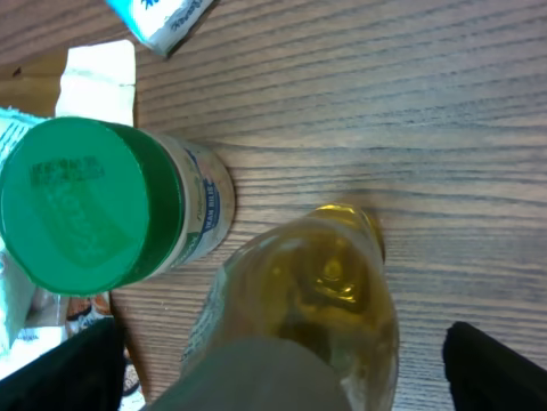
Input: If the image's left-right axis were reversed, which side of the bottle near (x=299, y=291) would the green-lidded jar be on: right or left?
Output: right
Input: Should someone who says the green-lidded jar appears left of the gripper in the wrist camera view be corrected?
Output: no
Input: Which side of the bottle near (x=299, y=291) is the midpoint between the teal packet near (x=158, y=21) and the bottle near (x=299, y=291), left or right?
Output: left
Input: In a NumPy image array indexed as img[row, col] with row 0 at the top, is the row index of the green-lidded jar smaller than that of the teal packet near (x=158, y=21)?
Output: no
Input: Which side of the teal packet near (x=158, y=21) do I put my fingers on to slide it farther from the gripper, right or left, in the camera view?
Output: right
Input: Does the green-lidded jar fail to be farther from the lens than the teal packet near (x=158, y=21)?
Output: yes
